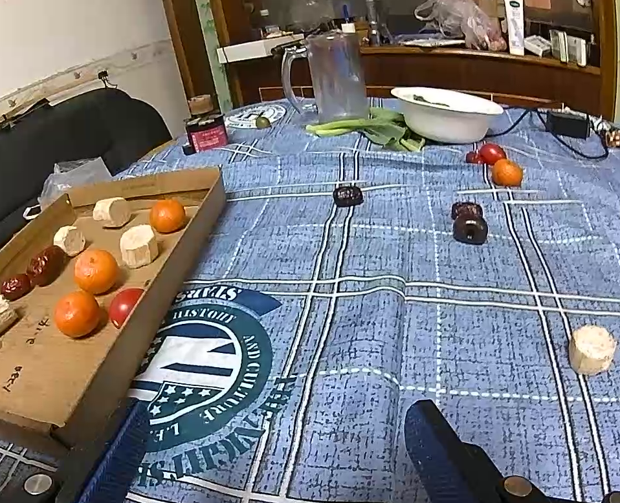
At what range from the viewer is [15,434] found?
147 mm

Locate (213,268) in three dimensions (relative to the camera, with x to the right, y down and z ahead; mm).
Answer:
(-74, 13, 299)

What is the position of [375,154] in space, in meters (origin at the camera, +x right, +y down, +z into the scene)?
(0.071, -0.105, 0.418)

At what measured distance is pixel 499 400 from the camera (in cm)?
17.0

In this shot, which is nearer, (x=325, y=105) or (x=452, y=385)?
(x=452, y=385)

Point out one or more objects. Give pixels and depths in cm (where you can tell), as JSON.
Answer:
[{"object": "small red jar", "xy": [206, 135], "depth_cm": 54.1}, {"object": "red tomato", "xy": [127, 304]}, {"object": "glass mug", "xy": [334, 75]}, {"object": "black charger", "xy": [567, 123], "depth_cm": 50.3}, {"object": "white bowl", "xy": [447, 112], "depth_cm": 43.7}, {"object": "pale chunk", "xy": [593, 350], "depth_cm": 16.6}]

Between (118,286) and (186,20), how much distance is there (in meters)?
1.484

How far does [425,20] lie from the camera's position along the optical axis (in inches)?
40.80

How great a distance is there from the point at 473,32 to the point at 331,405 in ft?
3.409

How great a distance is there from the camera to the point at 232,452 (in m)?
0.164

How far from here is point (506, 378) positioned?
0.181m

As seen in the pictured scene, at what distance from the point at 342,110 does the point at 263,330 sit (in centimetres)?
42.1

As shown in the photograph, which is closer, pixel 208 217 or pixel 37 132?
pixel 208 217

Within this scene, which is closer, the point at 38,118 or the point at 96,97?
the point at 38,118

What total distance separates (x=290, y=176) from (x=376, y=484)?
0.344 meters

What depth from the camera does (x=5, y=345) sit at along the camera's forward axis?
23.6 centimetres

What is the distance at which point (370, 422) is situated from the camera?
16.5 centimetres

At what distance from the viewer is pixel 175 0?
1.288 metres
